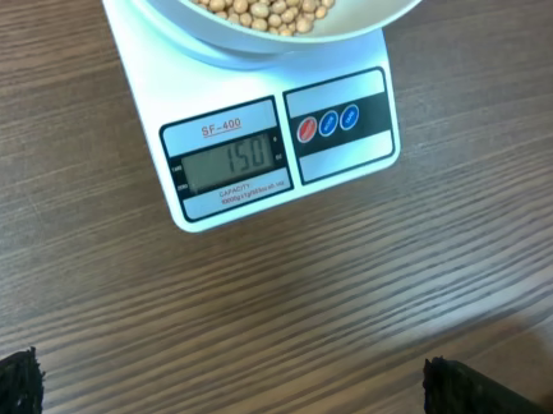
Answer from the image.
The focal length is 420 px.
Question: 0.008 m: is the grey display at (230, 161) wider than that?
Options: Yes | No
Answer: Yes

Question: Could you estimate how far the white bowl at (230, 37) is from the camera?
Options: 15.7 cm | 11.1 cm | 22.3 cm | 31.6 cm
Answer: 15.7 cm

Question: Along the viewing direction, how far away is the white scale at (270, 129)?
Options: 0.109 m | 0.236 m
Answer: 0.236 m

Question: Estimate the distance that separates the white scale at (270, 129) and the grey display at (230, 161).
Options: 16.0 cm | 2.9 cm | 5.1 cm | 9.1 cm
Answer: 2.9 cm

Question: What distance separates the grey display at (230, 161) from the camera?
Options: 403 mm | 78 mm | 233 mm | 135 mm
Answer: 233 mm

